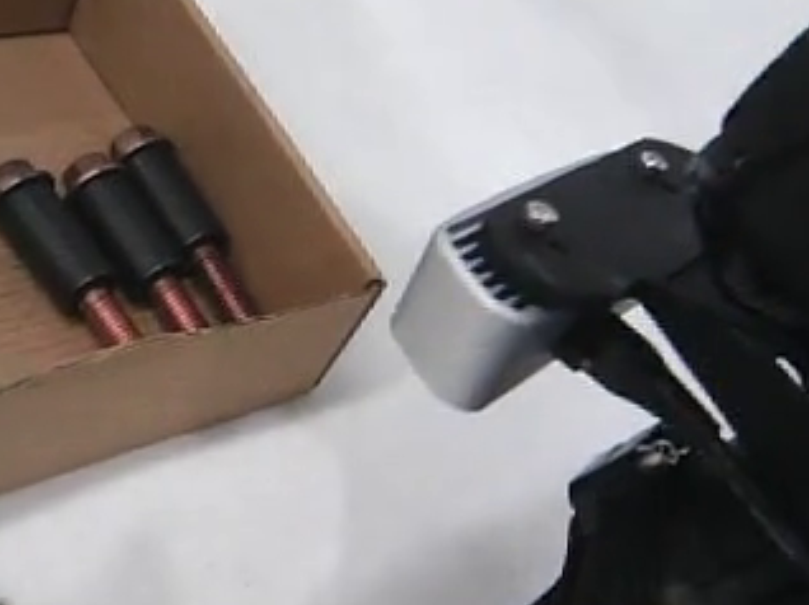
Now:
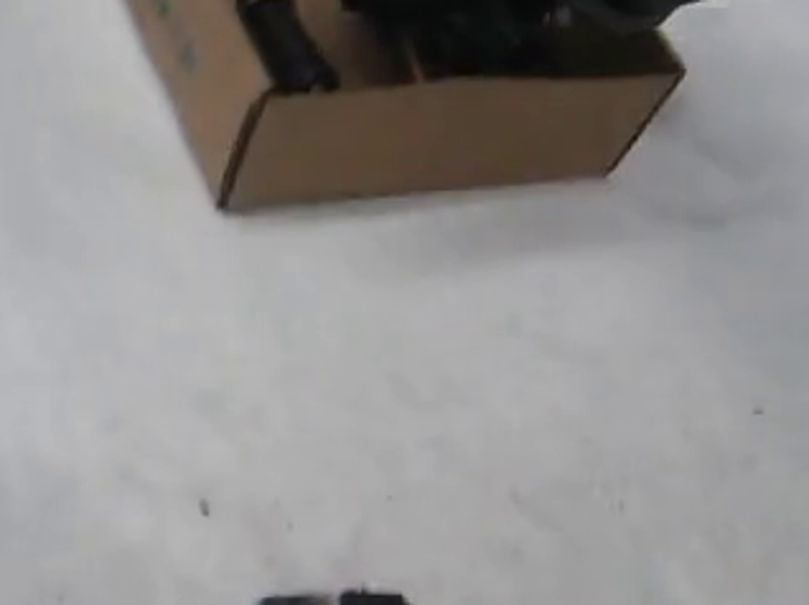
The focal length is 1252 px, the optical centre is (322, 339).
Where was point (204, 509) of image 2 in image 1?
out of view
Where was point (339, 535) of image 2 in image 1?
out of view
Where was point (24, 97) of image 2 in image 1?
out of view
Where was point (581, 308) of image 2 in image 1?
[287, 600]
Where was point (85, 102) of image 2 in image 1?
out of view
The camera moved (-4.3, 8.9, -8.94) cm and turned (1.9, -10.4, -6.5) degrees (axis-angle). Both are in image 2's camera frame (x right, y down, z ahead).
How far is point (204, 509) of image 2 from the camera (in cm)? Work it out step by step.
In image 1: out of view, so can't triangulate
Depth ≈ 31.7 cm
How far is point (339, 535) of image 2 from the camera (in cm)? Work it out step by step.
In image 1: out of view, so can't triangulate
Depth ≈ 32.5 cm
